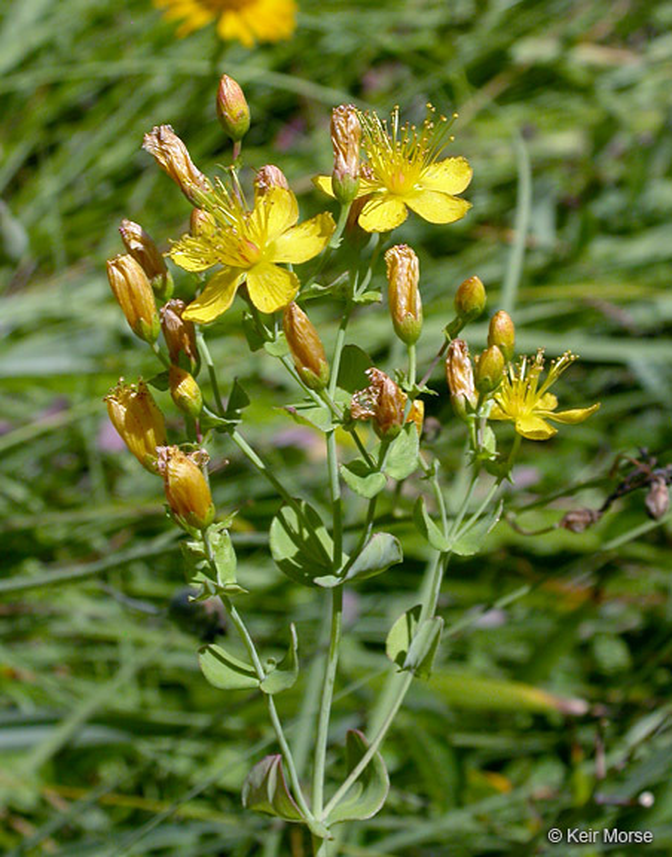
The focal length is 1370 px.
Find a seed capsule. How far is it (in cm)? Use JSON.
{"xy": [405, 292], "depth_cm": 17.7}
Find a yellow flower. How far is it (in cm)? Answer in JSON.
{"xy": [250, 250], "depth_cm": 17.6}
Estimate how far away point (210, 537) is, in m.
0.164
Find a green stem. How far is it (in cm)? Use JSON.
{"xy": [406, 677], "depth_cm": 17.6}
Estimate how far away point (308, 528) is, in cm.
17.2
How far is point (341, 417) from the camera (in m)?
0.169
